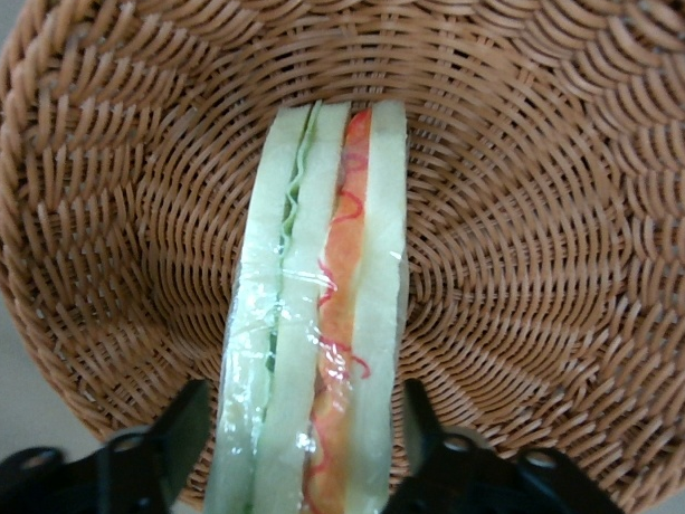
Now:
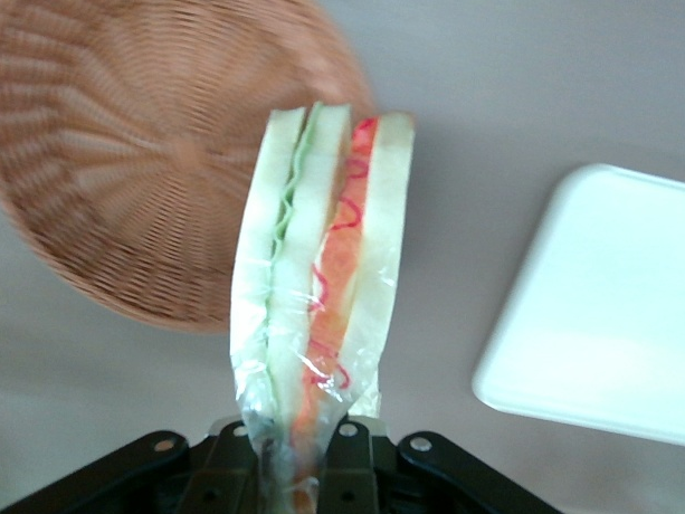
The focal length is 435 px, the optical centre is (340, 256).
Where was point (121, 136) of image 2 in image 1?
hidden
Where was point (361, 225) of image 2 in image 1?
moved
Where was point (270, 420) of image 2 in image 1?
moved
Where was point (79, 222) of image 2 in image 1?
[137, 330]
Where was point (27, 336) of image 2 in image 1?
[2, 422]
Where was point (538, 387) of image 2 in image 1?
out of view
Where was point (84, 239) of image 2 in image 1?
[137, 359]
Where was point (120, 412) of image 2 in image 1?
out of view
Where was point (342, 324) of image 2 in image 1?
moved
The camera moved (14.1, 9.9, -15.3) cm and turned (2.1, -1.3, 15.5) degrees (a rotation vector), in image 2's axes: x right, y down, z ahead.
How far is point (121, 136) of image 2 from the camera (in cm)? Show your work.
Match in image 1: hidden, so can't triangulate
Depth by eye ≈ 34.8 cm
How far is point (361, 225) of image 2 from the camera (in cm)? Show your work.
Match in image 1: it moved, so can't triangulate
Depth by eye ≈ 12.6 cm
